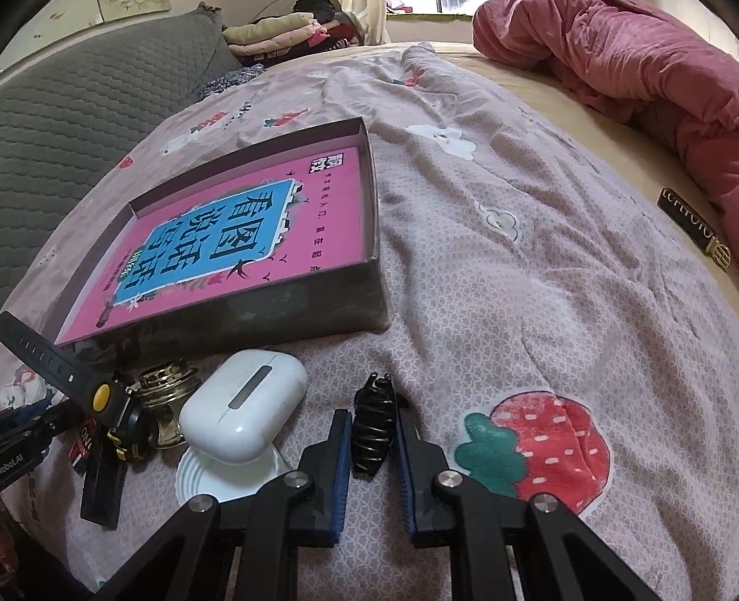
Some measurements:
[request] What depth would a depth sensor at the camera report for the surface at 472,394 (inches)?
[reply] ~4.5 inches.
[request] What's the as-the-crow-flies distance from the surface at 288,446 to the surface at 520,397 (inches)?
[reply] ~3.9 inches.
[request] How far is the surface at 520,397 from where the picture was taken (inches)?
[reply] ~4.3 inches.
